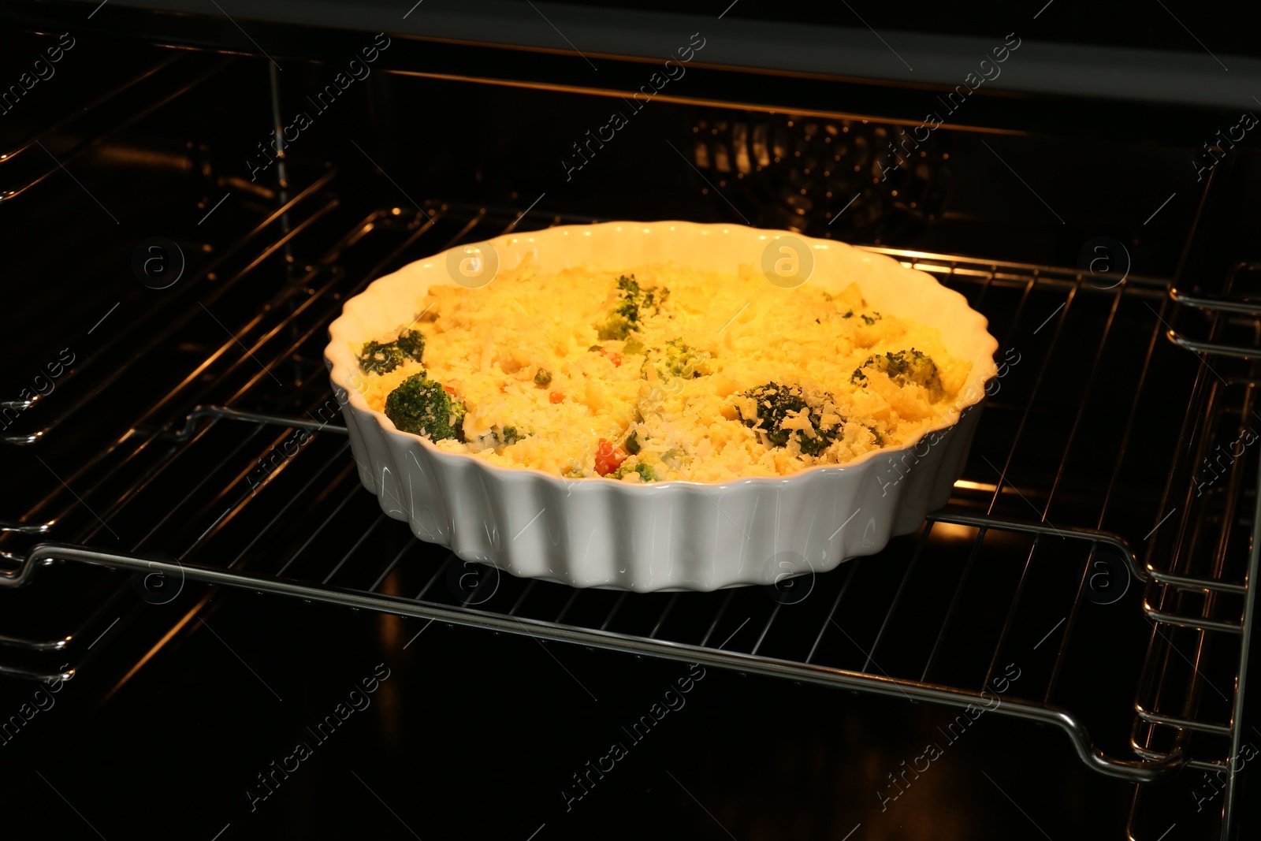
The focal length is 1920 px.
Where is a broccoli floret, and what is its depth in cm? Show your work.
Position in the image: (794, 407)
Edges: (742, 393), (835, 439)
Apparent size = √((835 - 742)² + (439 - 393)²) = 104 px
Physical size ≈ 4.3 cm
Depth = focal length × physical size / apparent size = 1920 × 4.3 / 104 = 79.4 cm
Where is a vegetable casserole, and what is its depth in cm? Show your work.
Position in the image: (657, 374)
Edges: (359, 365), (965, 380)
Apparent size = √((965 - 359)² + (380 - 365)²) = 606 px
Physical size ≈ 26.5 cm
Depth = focal length × physical size / apparent size = 1920 × 26.5 / 606 = 84.0 cm
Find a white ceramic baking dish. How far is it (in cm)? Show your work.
Position in the image: (659, 510)
Edges: (351, 444), (971, 434)
Apparent size = √((971 - 351)² + (444 - 434)²) = 620 px
Physical size ≈ 24.8 cm
Depth = focal length × physical size / apparent size = 1920 × 24.8 / 620 = 76.8 cm
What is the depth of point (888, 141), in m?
0.980
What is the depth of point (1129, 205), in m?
0.964
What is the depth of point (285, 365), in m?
1.010
